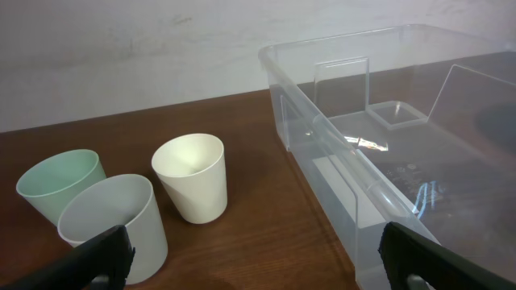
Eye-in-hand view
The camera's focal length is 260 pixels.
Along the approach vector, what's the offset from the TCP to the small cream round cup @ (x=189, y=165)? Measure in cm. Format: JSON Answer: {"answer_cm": 20.7}
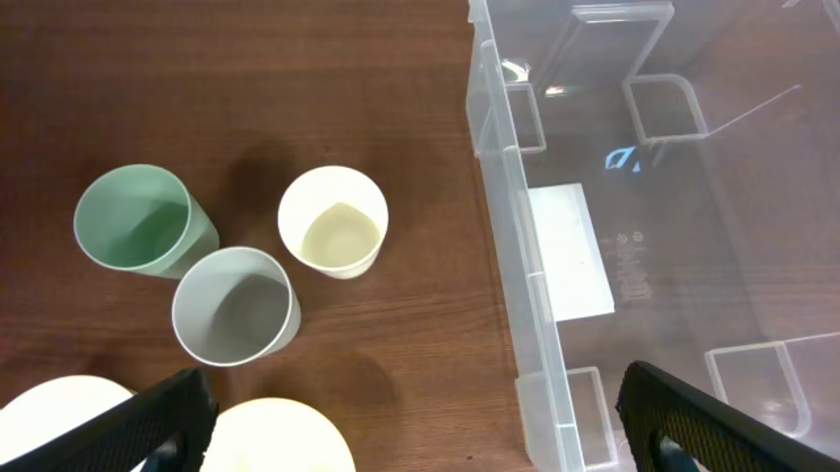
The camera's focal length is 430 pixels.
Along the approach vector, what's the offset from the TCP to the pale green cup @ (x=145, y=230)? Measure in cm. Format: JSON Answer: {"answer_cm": 24.4}
